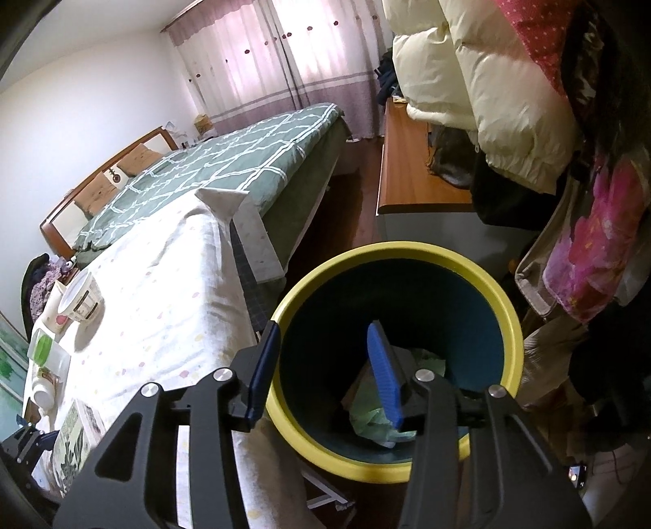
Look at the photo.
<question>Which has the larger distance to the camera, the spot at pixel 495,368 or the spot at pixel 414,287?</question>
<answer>the spot at pixel 414,287</answer>
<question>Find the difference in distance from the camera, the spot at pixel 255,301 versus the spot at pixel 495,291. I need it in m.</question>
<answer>about 0.398 m</answer>
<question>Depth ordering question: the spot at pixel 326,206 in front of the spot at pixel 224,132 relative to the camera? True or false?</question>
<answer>true</answer>
